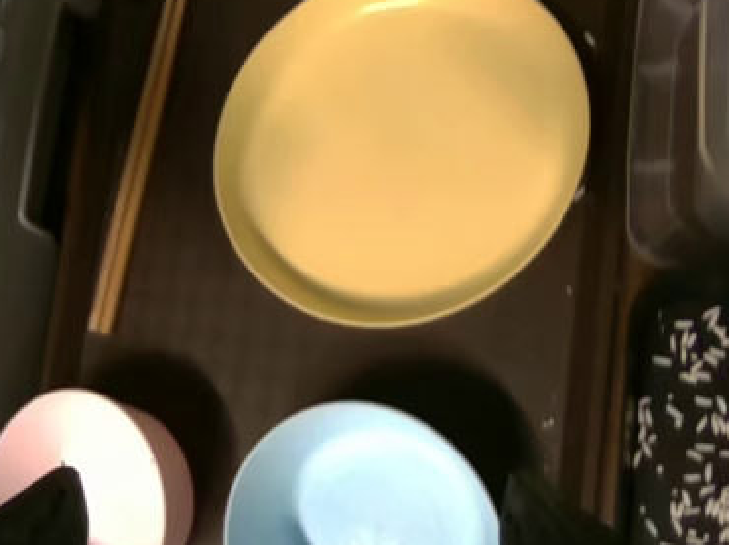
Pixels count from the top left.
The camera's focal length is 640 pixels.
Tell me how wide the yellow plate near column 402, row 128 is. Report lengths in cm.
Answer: 18.5 centimetres
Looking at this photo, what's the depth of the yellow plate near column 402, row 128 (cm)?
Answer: 32.4 centimetres
